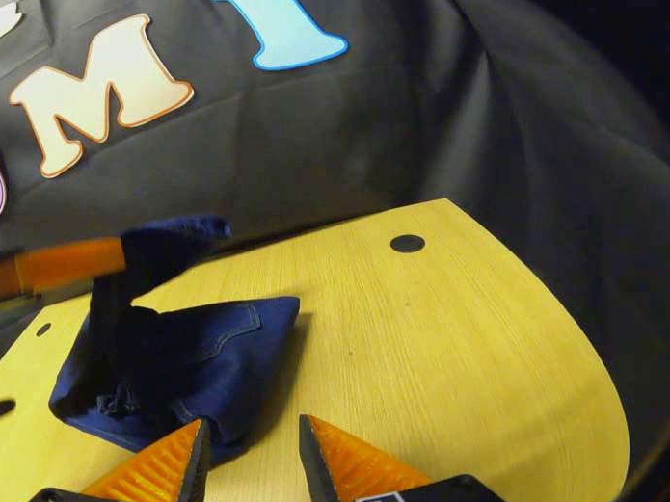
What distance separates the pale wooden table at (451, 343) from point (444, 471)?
0.157 meters.

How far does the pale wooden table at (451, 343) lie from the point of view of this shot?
0.309 meters.

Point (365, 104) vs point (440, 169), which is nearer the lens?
Point (365, 104).

